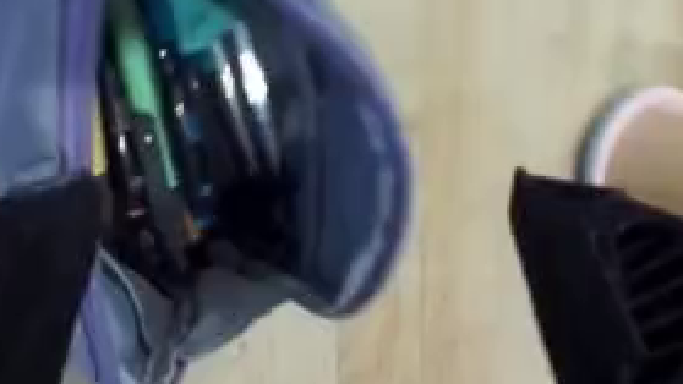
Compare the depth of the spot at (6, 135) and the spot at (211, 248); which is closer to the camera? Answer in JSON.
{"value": "spot at (6, 135)"}
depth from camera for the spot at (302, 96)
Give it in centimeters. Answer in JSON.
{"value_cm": 29.3}
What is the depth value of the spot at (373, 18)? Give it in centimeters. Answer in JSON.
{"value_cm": 36.7}
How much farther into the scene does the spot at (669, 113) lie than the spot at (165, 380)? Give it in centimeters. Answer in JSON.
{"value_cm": 16.5}
